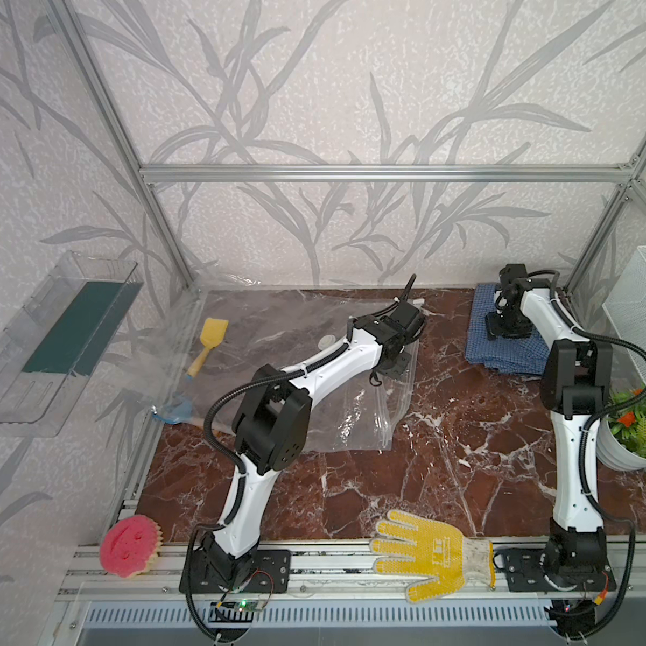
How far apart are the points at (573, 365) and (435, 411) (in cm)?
39.0
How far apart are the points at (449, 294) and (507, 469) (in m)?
0.538
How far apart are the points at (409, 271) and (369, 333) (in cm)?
59.2
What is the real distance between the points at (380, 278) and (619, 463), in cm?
77.4
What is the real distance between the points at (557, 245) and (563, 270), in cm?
10.9
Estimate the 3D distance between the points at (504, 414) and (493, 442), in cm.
8.0
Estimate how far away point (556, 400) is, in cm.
66.1
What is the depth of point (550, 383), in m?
0.677
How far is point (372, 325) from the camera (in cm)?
69.6
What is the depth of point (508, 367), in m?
0.997
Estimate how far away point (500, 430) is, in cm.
93.7
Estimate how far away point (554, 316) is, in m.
0.731
